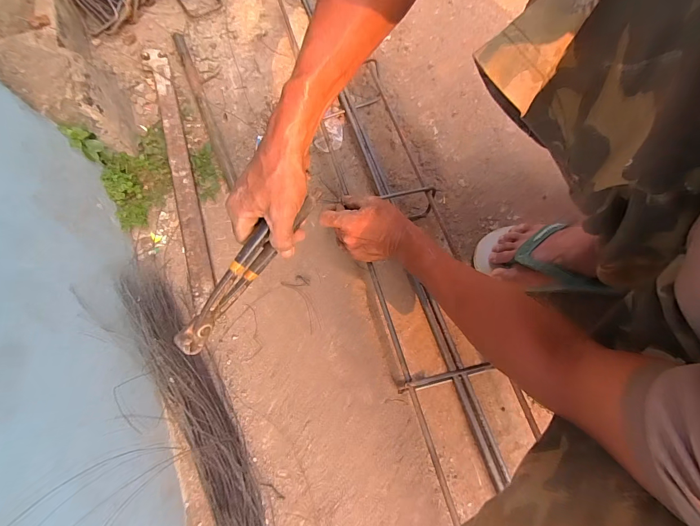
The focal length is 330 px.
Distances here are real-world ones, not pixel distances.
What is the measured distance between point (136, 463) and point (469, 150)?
0.67 m

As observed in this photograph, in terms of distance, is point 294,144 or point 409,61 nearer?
point 294,144

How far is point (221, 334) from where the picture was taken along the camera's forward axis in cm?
50.9

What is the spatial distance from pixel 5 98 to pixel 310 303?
0.46 m

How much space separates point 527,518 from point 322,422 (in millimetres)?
285

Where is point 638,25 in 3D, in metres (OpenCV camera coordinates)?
(0.155, -0.127, 0.176)

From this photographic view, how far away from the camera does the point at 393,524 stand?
42.6 centimetres

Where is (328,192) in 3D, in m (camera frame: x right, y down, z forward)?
(-0.039, -0.131, 0.614)

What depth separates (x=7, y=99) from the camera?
0.40 m

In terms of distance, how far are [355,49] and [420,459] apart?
19.29 inches

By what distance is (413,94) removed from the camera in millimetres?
653

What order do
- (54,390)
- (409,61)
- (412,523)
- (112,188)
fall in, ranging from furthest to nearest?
(409,61) > (112,188) > (412,523) > (54,390)

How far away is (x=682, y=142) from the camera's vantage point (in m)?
0.21

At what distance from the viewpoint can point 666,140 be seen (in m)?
0.21

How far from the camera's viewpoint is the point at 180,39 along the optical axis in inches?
27.80

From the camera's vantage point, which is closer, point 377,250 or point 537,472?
point 537,472

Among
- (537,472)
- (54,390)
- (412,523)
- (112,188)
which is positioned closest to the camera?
(537,472)

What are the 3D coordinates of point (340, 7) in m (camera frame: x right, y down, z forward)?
(-0.007, -0.203, 0.261)

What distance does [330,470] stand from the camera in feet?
1.47

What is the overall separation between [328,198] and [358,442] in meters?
0.40

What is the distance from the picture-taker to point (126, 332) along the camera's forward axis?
0.42 m

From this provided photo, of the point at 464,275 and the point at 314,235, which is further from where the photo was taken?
the point at 314,235

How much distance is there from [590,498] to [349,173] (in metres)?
0.55
